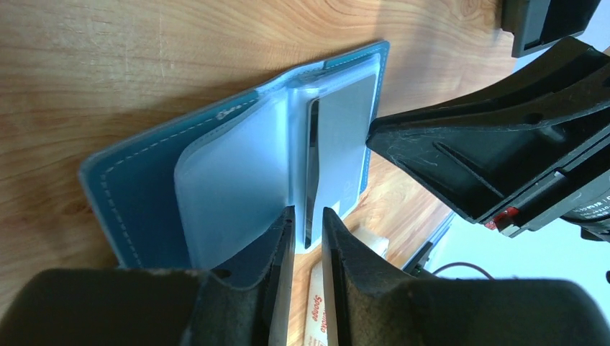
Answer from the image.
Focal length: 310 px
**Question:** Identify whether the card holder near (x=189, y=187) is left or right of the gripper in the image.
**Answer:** left

